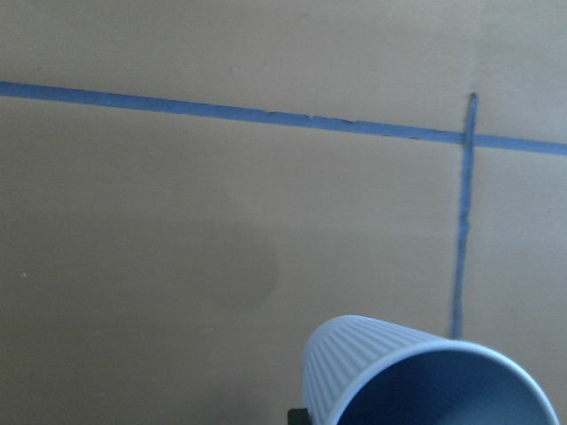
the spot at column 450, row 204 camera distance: 33 cm
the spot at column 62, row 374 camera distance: 29 cm
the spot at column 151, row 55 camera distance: 30 cm
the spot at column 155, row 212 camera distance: 30 cm
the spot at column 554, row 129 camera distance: 35 cm
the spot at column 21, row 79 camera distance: 28 cm
